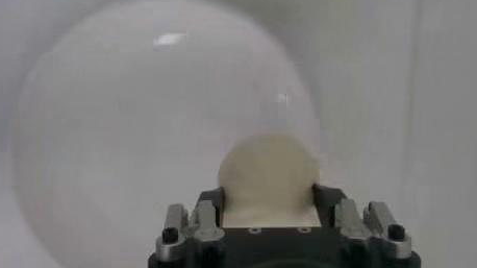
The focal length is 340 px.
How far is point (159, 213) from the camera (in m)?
0.370
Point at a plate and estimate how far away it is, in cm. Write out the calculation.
Position in the image: (129, 139)
Edge pixels: (30, 226), (267, 33)
Span in the image = √((267 - 30)² + (226 - 33)²) = 306 px
Actual span ≈ 30.2 cm
Depth = focal length × actual span / span in the image = 340 × 30.2 / 306 = 33.6 cm
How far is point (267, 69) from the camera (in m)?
0.394
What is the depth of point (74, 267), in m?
0.326
